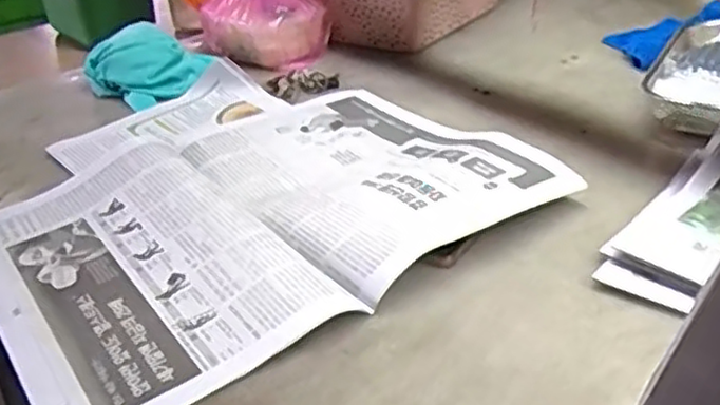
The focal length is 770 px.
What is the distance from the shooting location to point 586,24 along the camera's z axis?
1.219 m

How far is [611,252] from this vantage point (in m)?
0.681

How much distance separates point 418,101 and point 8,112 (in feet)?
1.918

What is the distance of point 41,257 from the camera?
74.4cm

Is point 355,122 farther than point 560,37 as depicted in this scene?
No

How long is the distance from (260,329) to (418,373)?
13.4cm

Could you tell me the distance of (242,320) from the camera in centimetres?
63.3

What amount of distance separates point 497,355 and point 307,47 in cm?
72.3

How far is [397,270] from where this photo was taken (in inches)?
25.58

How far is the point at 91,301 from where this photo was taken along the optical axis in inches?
26.48

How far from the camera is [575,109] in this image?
3.161 ft

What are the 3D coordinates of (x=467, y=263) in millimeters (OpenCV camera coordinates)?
(97, 55, 702)

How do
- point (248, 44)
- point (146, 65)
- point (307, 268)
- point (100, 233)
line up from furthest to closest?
point (248, 44), point (146, 65), point (100, 233), point (307, 268)

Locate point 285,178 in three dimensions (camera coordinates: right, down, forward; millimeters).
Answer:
(-83, -26, 850)

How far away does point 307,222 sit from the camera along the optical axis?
0.750m

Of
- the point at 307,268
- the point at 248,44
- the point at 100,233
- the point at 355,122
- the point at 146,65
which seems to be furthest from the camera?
the point at 248,44

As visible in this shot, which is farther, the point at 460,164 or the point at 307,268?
the point at 460,164

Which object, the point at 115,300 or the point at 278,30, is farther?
the point at 278,30

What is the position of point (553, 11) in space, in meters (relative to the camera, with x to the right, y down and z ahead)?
(0.322, -0.320, 1.298)

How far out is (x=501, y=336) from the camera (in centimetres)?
61.0

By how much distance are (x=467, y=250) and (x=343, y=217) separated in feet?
0.396

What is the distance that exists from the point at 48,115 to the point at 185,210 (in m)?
0.401

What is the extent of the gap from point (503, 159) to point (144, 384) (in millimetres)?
417
